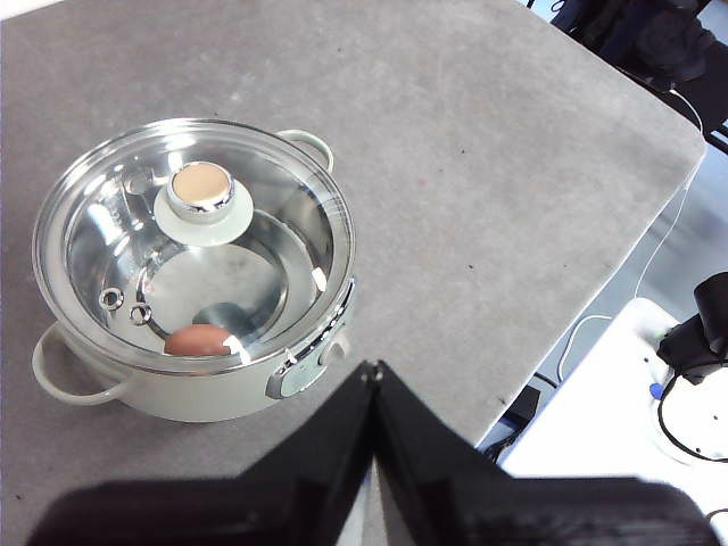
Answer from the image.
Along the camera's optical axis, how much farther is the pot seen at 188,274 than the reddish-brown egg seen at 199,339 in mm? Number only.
120
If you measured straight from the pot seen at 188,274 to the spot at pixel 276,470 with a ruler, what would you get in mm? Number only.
476
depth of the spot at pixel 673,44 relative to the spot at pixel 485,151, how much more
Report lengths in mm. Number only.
753
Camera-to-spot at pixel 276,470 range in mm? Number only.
79
